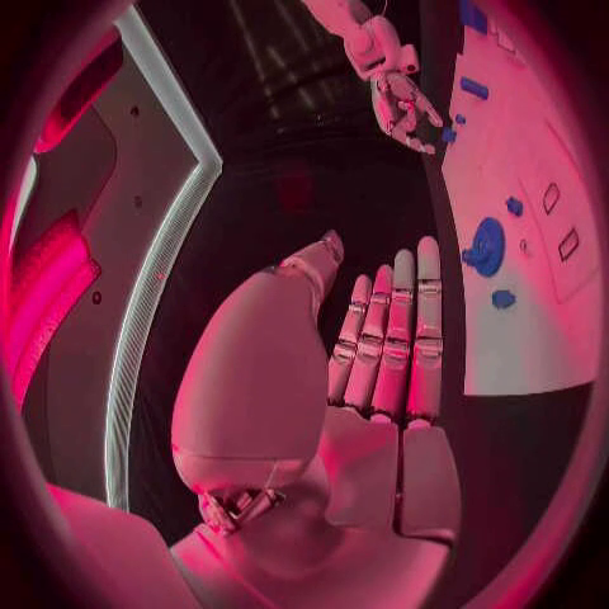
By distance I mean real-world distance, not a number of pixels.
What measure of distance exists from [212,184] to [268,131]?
31.54 inches

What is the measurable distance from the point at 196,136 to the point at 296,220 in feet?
5.730

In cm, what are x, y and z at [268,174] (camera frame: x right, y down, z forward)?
(-29.3, -76.8, 111.9)

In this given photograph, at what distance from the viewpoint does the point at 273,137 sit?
120.2 centimetres

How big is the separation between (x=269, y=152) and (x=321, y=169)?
25.13 inches

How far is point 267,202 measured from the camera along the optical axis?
3.289ft

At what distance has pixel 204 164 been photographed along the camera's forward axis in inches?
59.46

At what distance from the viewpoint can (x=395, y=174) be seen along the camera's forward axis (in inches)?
29.14

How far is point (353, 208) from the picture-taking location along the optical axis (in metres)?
0.757

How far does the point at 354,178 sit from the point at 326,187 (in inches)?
6.29

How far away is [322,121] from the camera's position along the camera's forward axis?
98.3 centimetres

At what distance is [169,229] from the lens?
1204mm

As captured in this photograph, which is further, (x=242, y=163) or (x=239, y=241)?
(x=242, y=163)

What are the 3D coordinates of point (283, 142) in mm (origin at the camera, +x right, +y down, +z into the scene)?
(-205, -1085, 1198)

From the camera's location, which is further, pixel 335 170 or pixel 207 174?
pixel 207 174

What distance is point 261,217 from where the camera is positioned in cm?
97.2

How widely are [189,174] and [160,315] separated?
125.5cm

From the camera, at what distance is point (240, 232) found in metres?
0.999

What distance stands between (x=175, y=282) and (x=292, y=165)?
1127mm

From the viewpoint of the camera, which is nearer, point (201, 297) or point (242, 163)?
point (201, 297)

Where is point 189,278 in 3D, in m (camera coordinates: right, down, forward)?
(-0.843, -0.145, 1.052)
